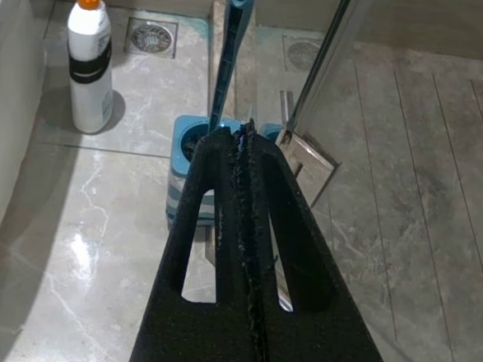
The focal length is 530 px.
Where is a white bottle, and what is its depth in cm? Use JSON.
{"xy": [88, 18], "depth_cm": 66.2}
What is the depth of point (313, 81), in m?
0.457
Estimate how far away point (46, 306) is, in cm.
68.5
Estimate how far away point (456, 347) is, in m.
0.660
